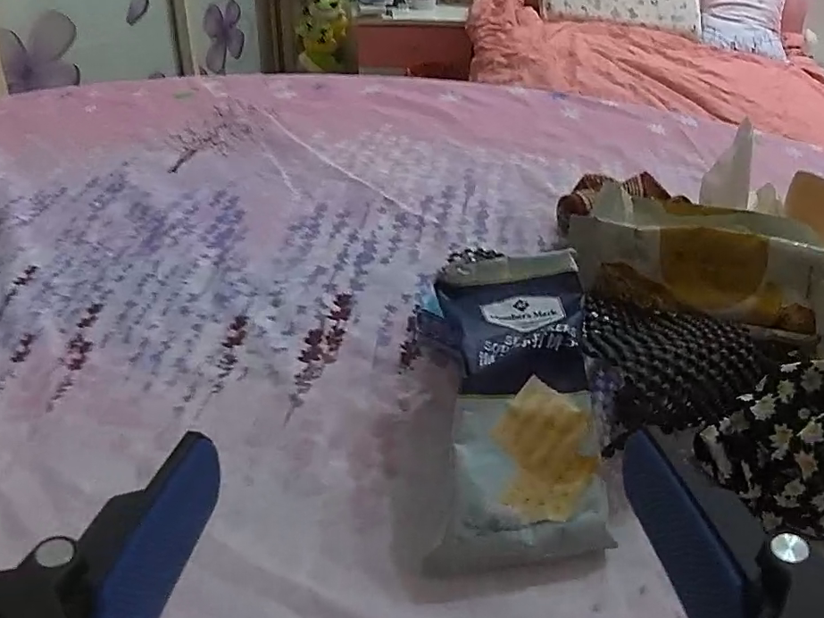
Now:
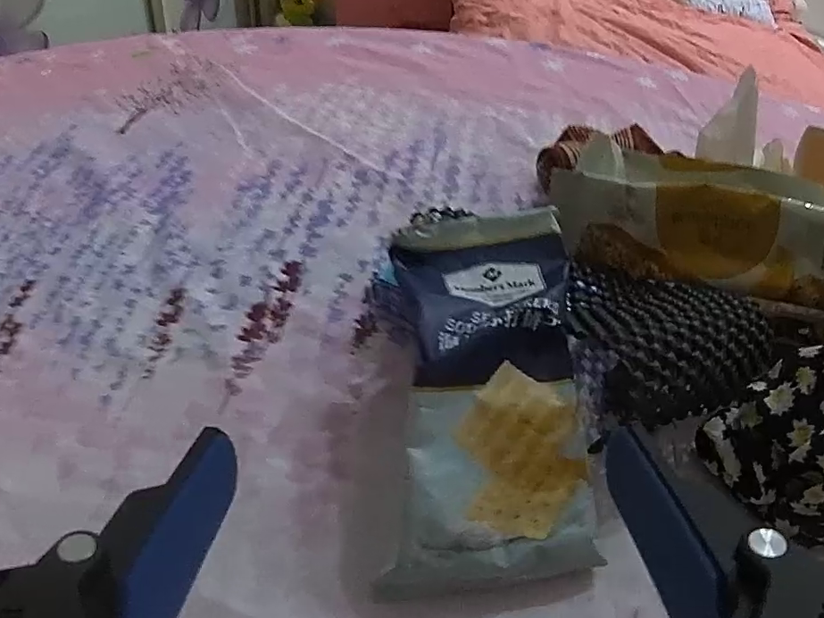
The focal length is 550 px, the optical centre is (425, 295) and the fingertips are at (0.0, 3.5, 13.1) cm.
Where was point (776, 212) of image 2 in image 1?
[764, 249]
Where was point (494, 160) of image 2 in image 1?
[518, 205]
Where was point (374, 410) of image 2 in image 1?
[419, 420]
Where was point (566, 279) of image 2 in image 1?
[582, 309]
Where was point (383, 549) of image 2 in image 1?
[430, 532]
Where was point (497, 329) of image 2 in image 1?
[526, 349]
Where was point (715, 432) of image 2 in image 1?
[709, 438]
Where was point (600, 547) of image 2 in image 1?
[612, 532]
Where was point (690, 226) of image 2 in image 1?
[691, 263]
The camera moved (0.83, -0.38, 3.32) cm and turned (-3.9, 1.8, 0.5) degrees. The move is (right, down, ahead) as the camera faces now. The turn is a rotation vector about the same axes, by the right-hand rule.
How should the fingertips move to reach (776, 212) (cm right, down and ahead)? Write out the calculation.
Match in image 1: (764, 249)
Lens distortion: significant, but it mostly cancels in the depth
With the camera's turn undone = (764, 249) rotated by (3.9, -1.8, -0.5) degrees = (743, 209)
Shift in x = 743 − 776 = -33 px
Pixels from centre = 743 − 425 = 318 px
Depth = (focal length × move right − pixels from centre × move ahead) ÷ shift = (550 × 0.83 − 318 × 3.32) ÷ (-33) = (456.5 − 1055.76) ÷ (-33) = -599.26 ÷ (-33) = 18.2 cm
Right of the camera ≈ 13.7 cm
Down from the camera ≈ -3.3 cm
Offset = (right, down, depth) − fingertips = (13.7, -3.3, 18.2) − (0.0, 3.5, 13.1) = (13.7, -6.8, 5.1) cm
Is that point where the fingertips would close? no
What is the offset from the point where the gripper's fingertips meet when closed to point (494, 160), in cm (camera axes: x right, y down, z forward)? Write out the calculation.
Match in image 1: (518, 205)
Lens distortion: small
With the camera's turn undone = (518, 205) rotated by (3.9, -1.8, -0.5) degrees = (500, 166)
Shift in x = 500 − 494 = 6 px, too small to triangulate
Depth by eye ≈ 29.5 cm
Right of the camera ≈ 3.8 cm
Down from the camera ≈ -7.4 cm
Offset = (right, down, depth) − fingertips = (3.8, -7.4, 29.5) − (0.0, 3.5, 13.1) = (3.8, -10.9, 16.4) cm
Is that point where the fingertips would close? no
